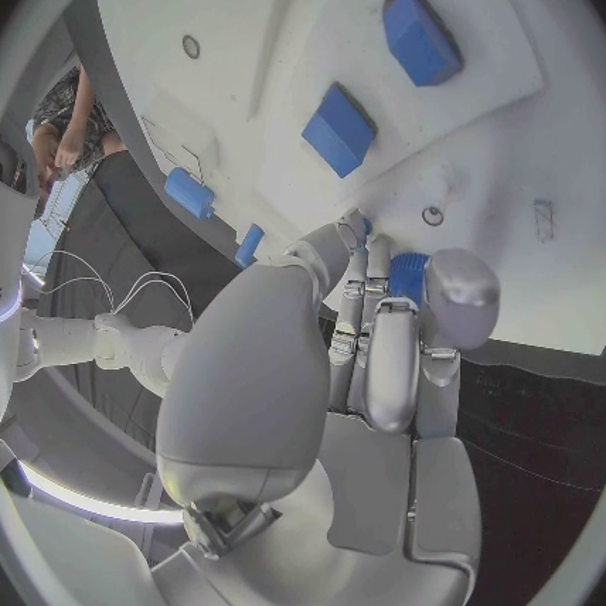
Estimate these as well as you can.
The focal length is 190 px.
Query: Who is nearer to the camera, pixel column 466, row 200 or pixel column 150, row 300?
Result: pixel column 466, row 200
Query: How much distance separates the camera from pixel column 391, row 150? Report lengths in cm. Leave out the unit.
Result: 6.1
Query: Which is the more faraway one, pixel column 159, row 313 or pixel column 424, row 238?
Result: pixel column 159, row 313
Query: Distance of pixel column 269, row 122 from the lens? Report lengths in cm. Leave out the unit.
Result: 8.6
